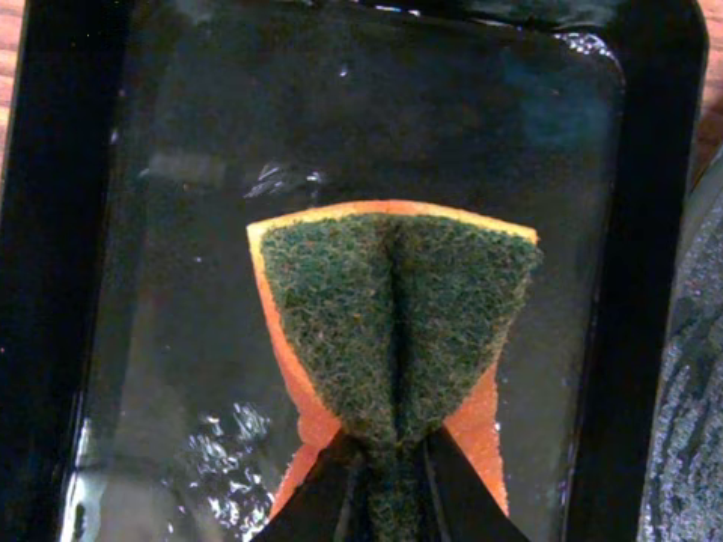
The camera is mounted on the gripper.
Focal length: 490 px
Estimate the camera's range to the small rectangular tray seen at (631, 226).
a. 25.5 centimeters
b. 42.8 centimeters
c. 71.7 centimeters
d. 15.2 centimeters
d.
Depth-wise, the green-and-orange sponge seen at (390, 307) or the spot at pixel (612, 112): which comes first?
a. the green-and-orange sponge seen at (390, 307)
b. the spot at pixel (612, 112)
a.
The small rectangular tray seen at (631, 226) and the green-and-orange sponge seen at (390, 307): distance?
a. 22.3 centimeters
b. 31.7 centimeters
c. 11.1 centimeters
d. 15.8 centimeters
c.
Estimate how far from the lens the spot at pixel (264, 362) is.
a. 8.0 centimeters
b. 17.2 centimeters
b.
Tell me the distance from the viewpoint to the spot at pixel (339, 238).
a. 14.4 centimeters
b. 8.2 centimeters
b.
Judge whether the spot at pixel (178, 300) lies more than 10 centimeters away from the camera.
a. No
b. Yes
b.
